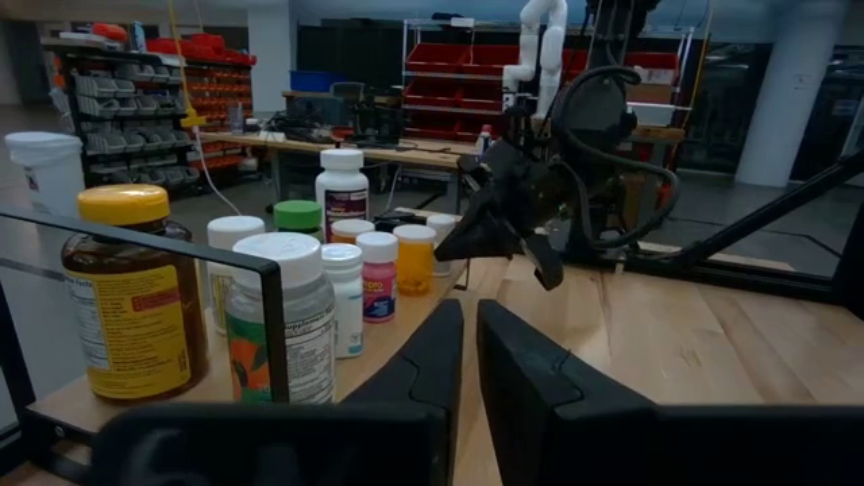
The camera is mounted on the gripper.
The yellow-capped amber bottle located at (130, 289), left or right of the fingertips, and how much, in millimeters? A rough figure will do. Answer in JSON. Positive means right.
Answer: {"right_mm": -194}
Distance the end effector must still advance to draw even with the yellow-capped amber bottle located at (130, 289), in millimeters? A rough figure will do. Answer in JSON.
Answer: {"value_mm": 138}
